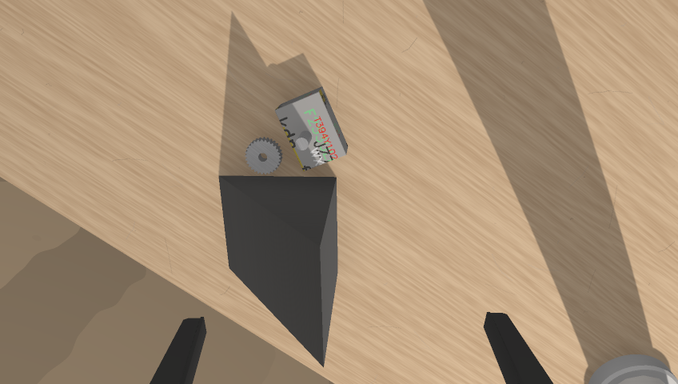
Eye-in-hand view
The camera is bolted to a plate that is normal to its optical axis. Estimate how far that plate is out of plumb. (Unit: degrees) approx. 68°
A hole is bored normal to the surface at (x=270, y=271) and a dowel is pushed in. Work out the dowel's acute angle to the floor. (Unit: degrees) approx. 39°
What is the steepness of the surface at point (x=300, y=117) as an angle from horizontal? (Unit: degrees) approx. 0°
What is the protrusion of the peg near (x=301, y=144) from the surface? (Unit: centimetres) approx. 2.4 centimetres
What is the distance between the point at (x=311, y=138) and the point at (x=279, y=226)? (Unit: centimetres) approx. 8.8 centimetres
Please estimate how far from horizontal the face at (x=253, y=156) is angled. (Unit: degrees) approx. 0°
